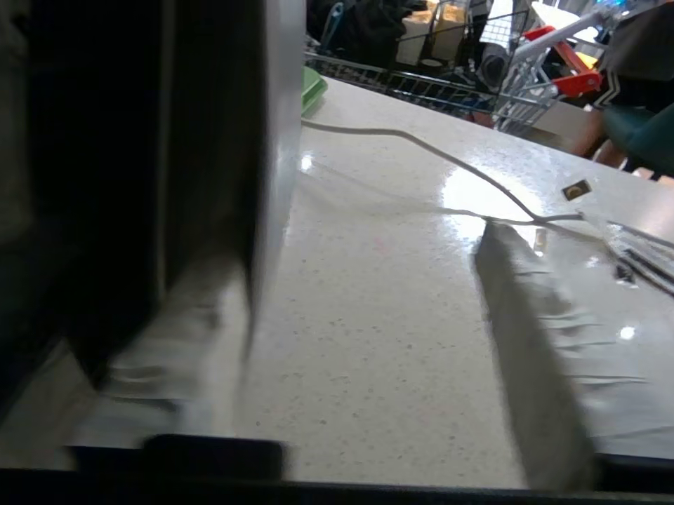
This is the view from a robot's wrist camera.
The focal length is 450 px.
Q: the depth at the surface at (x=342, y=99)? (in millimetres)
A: 607 mm or so.
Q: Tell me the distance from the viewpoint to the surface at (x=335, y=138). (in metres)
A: It's about 0.520 m away.
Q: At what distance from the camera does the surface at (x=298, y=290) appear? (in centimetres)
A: Its depth is about 33.7 cm.
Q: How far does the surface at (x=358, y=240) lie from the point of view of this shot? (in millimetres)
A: Looks like 397 mm.
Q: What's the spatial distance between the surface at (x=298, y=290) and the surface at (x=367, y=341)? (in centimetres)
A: 6.3 cm or so.
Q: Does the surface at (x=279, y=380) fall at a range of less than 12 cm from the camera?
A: no
